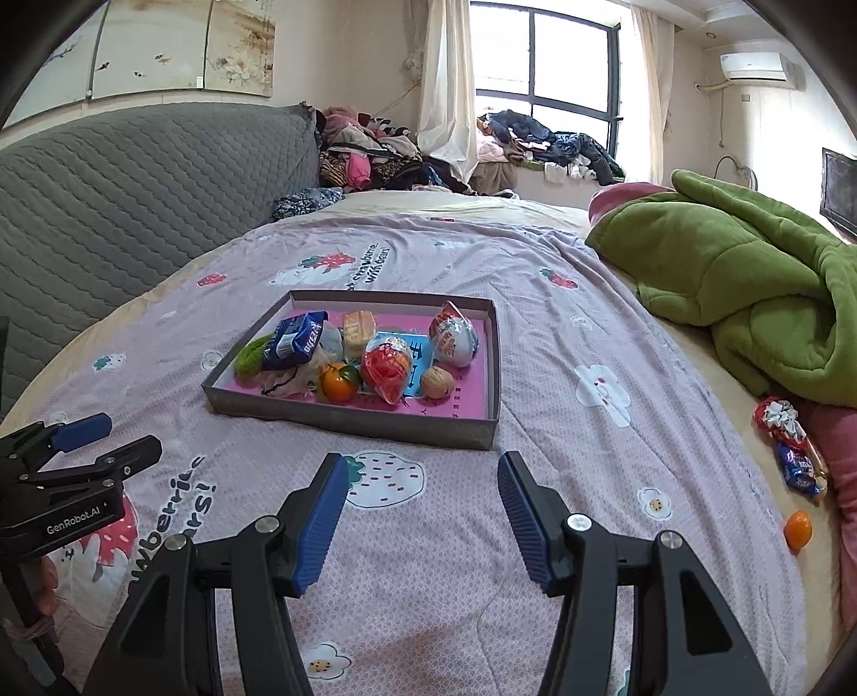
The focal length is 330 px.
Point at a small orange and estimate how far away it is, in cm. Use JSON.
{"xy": [340, 380], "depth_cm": 29.7}
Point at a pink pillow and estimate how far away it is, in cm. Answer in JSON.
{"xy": [617, 194], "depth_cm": 62.3}
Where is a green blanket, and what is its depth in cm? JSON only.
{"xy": [683, 235], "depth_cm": 42.9}
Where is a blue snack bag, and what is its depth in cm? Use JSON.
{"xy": [295, 337], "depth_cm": 30.2}
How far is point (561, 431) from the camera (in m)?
0.279
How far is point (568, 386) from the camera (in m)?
0.330
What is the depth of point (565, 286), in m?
0.529
